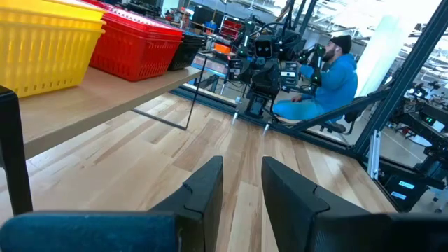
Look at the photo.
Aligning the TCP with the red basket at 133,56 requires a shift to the left.
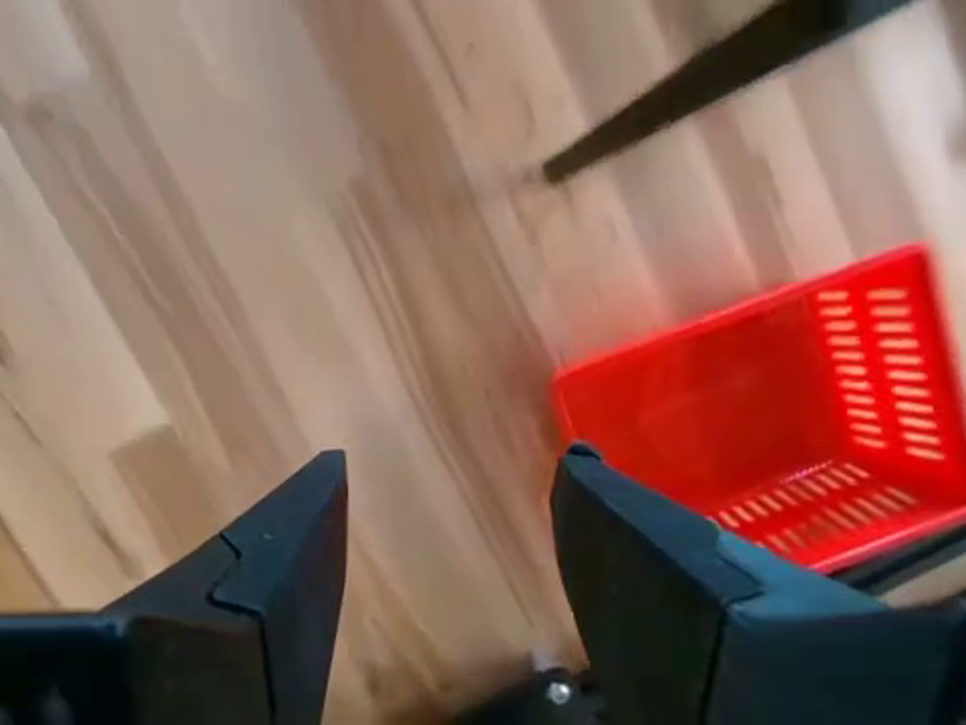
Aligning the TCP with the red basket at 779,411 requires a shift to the right.
